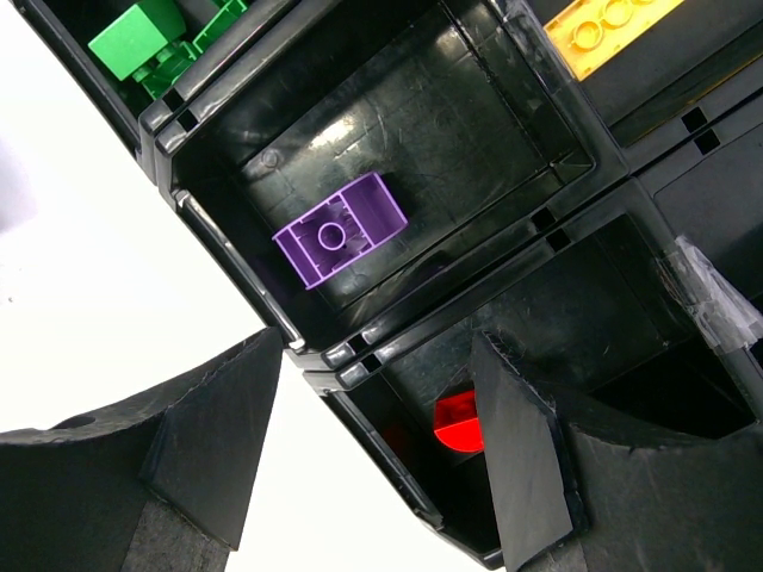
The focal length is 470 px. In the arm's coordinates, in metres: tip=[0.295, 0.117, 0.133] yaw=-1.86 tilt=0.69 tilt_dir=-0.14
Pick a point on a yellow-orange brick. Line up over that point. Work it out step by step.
Yellow-orange brick: pixel (608, 26)
Where the gripper would land: (392, 309)
Gap right in the picture ≈ 0.095 m
Gap up in the picture ≈ 0.125 m
Picture right, in the arm's axes = (cos(yaw), sin(yaw)) = (cos(-1.86), sin(-1.86)) = (-0.285, -0.958)
Picture up, in the arm's axes = (-sin(yaw), cos(yaw)) = (0.958, -0.285)
Move = gap right × picture right + gap up × picture up = 0.095 × (-0.285, -0.958) + 0.125 × (0.958, -0.285) = (0.093, -0.127) m
Goal = tip + move = (0.295, 0.117) + (0.093, -0.127) = (0.388, -0.010) m
Length of the move = √(0.093² + (-0.127)²) = 0.157 m
Lined up to begin with (within 0.02 m)? 0.157 ≥ 0.02, so no
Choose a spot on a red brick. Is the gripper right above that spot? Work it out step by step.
Red brick: pixel (459, 423)
Where the gripper would land: (392, 309)
Gap right in the picture ≈ 0.030 m
Gap up in the picture ≈ -0.075 m
Picture right, in the arm's axes = (cos(yaw), sin(yaw)) = (cos(-1.86), sin(-1.86)) = (-0.285, -0.958)
Picture up, in the arm's axes = (-sin(yaw), cos(yaw)) = (0.958, -0.285)
Move = gap right × picture right + gap up × picture up = 0.030 × (-0.285, -0.958) + (-0.075) × (0.958, -0.285) = (-0.080, -0.007) m
Goal = tip + move = (0.295, 0.117) + (-0.080, -0.007) = (0.215, 0.110) m
Length of the move = √((-0.080)² + (-0.007)²) = 0.080 m
Lined up (within 0.02 m)? 0.080 ≥ 0.02, so no
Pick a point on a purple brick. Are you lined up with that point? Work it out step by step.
Purple brick: pixel (340, 229)
Where the gripper would land: (392, 309)
Gap right in the picture ≈ -0.030 m
Gap up in the picture ≈ 0.030 m
Picture right, in the arm's axes = (cos(yaw), sin(yaw)) = (cos(-1.86), sin(-1.86)) = (-0.285, -0.958)
Picture up, in the arm's axes = (-sin(yaw), cos(yaw)) = (0.958, -0.285)
Move = gap right × picture right + gap up × picture up = -0.030 × (-0.285, -0.958) + 0.030 × (0.958, -0.285) = (0.037, 0.020) m
Goal = tip + move = (0.295, 0.117) + (0.037, 0.020) = (0.332, 0.137) m
Length of the move = √(0.037² + 0.020²) = 0.042 m
Lined up (within 0.02 m)? 0.042 ≥ 0.02, so no
